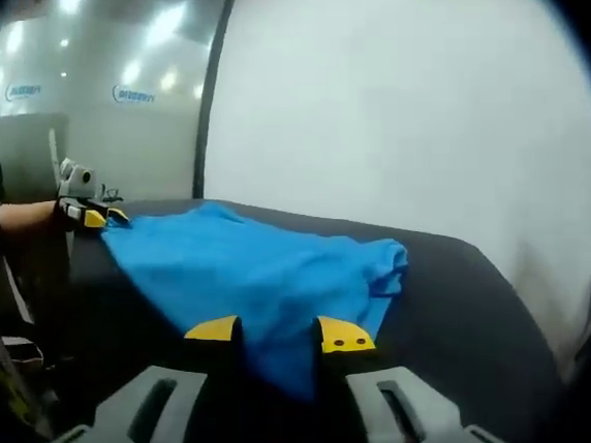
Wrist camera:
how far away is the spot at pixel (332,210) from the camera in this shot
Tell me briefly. From where the picture was taken, the spot at pixel (332,210) is about 0.739 metres away.
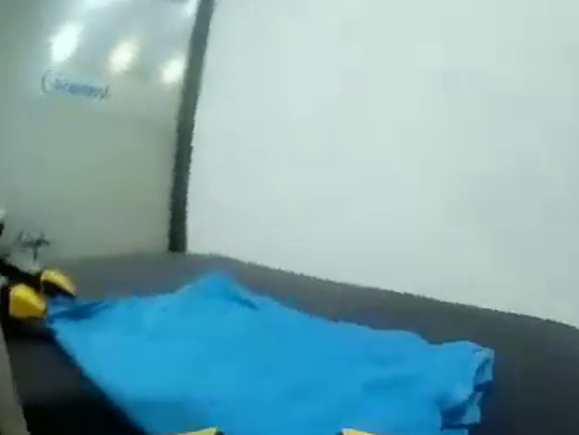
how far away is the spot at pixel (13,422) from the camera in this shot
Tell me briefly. From where the picture was taken, the spot at pixel (13,422) is about 0.754 metres away.
